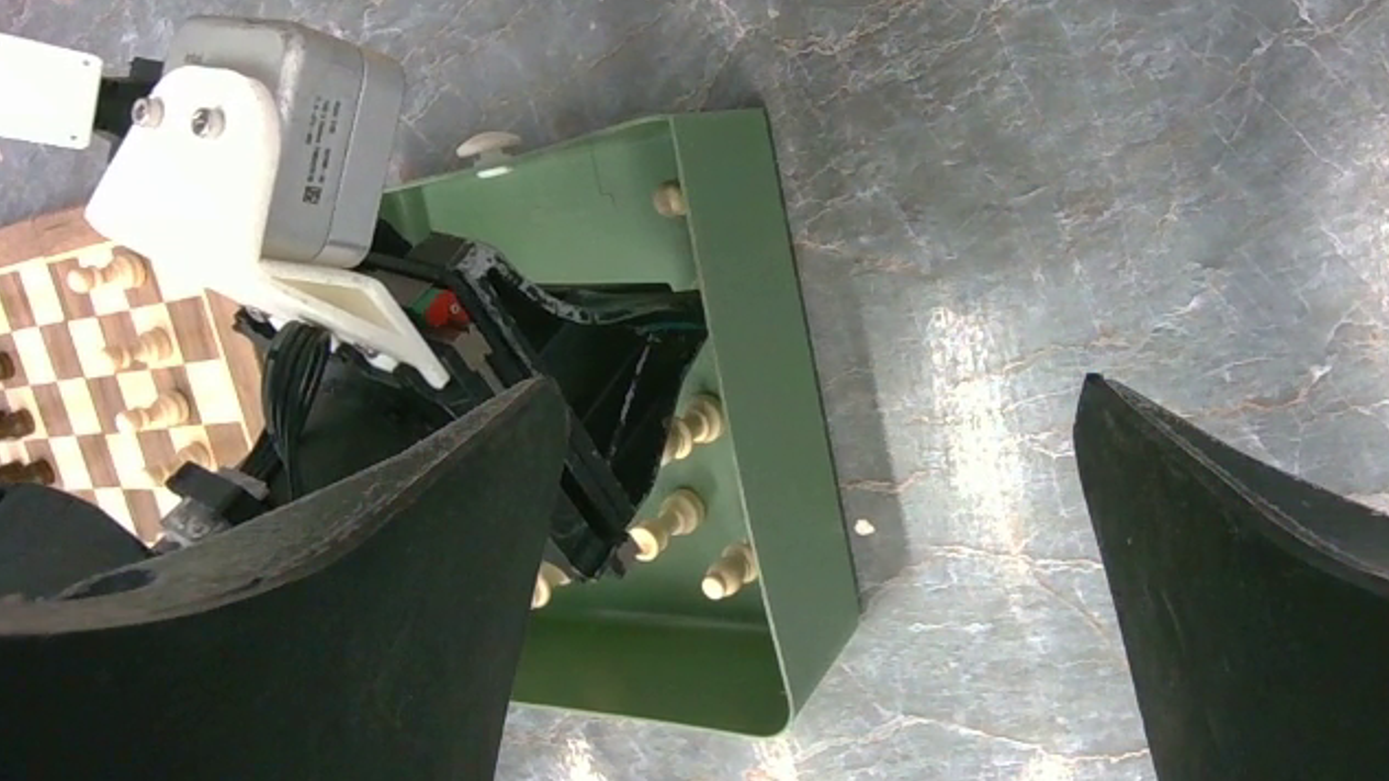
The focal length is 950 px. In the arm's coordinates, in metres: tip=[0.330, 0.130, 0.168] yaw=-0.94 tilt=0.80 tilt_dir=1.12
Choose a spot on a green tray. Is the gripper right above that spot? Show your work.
Green tray: pixel (644, 652)
Going straight down, the gripper lands at: (1044, 254)
Offset right in the picture ≈ -0.144 m
Offset up in the picture ≈ -0.162 m
Picture right, in the arm's axes = (cos(yaw), sin(yaw)) = (cos(-0.94), sin(-0.94)) = (0.590, -0.808)
Picture up, in the arm's axes = (-sin(yaw), cos(yaw)) = (0.808, 0.590)
Move = offset right * picture right + offset up * picture up = -0.144 * (0.590, -0.808) + (-0.162) * (0.808, 0.590) = (-0.216, 0.021) m
Target = tip + move = (0.330, 0.130) + (-0.216, 0.021) = (0.114, 0.151) m
Length of the move = sqrt((-0.216)^2 + 0.021^2) = 0.217 m
Lined up (within 0.02 m)? 0.217 >= 0.02, so no
